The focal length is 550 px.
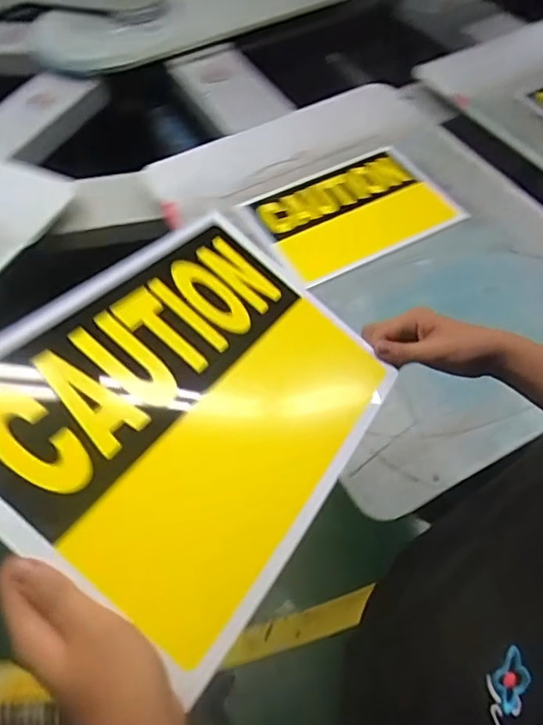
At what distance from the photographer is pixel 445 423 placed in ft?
2.51

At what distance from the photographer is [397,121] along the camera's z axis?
49.10 inches

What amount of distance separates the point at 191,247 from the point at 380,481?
410mm

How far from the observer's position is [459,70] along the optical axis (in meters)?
1.29

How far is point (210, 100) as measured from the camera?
1312 mm

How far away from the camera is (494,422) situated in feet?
2.50

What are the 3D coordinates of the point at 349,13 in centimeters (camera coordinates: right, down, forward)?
(21.1, -94.3, 149.0)

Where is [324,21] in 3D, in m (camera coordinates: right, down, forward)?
(0.140, -0.906, 1.463)

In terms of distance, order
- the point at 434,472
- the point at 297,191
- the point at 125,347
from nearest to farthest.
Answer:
1. the point at 125,347
2. the point at 434,472
3. the point at 297,191

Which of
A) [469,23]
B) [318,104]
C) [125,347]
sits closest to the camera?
[125,347]

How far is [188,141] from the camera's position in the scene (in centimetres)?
140.9

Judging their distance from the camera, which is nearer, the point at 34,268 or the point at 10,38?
the point at 34,268

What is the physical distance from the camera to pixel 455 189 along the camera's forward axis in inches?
40.60

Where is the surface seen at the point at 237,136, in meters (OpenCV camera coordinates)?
(-0.073, -0.485, 1.182)

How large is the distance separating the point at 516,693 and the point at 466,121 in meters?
1.27

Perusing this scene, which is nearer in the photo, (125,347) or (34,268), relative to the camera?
(125,347)

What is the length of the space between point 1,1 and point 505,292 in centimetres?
172.6

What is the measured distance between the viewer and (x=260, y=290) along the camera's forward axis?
53.0 cm

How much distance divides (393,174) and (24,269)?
2.408 ft

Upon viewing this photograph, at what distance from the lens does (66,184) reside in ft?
3.73

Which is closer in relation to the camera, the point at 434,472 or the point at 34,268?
the point at 434,472

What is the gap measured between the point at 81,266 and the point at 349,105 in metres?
0.69

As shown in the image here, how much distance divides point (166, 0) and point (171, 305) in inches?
55.68
